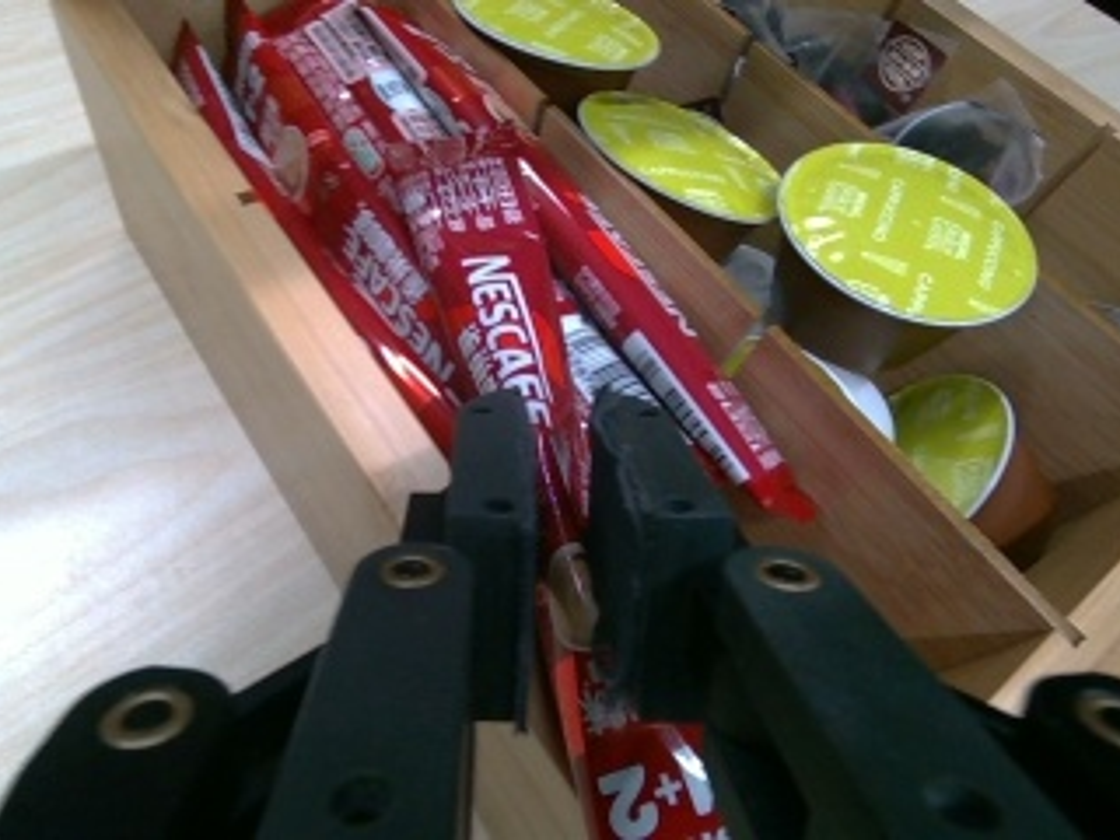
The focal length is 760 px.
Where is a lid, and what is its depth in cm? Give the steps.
Location: (904, 229)
Endpoints: (786, 172), (1027, 293)
Span in pixels = √((1027 − 786)² + (293 − 172)²) = 270 px
Actual span ≈ 5.3 cm
Distance from the camera = focal length × actual span ÷ span in pixels = 760 × 5.3 ÷ 270 = 14.9 cm
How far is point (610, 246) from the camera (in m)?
0.149
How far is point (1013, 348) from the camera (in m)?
0.171
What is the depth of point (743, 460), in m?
0.133
